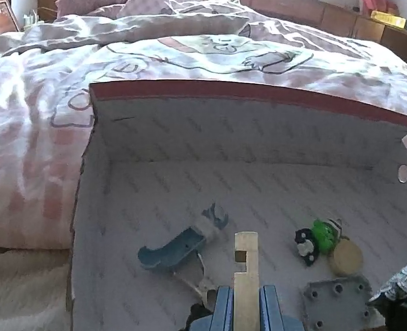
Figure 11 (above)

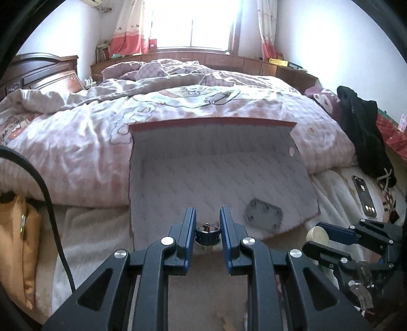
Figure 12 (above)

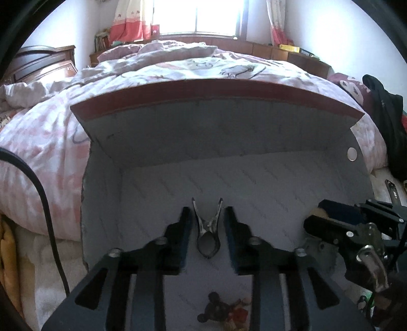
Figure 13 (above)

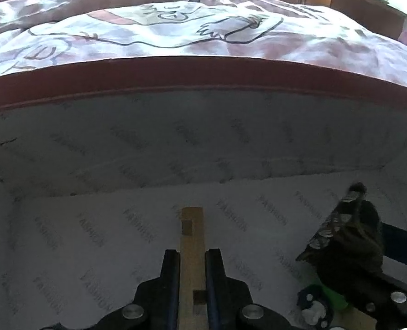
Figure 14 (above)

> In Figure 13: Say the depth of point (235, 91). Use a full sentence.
Point (235, 91) has a depth from the camera of 84 millimetres.
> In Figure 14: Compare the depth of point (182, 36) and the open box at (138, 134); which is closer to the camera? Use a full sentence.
Point (182, 36) and the open box at (138, 134) differ in depth, and the closer of them is the open box at (138, 134).
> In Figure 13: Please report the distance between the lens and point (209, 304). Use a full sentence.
In camera coordinates, point (209, 304) has a depth of 91 millimetres.
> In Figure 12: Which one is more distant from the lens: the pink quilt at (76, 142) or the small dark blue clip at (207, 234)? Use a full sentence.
Between the small dark blue clip at (207, 234) and the pink quilt at (76, 142), the one that lies farther from the camera is the pink quilt.
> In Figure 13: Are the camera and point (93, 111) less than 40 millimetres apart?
no
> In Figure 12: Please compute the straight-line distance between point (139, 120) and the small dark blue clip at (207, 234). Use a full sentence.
Point (139, 120) and the small dark blue clip at (207, 234) are 273 millimetres apart.
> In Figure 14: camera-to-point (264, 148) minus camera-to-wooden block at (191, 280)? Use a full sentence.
The depth of point (264, 148) exceeds that of the wooden block at (191, 280) by 39 millimetres.
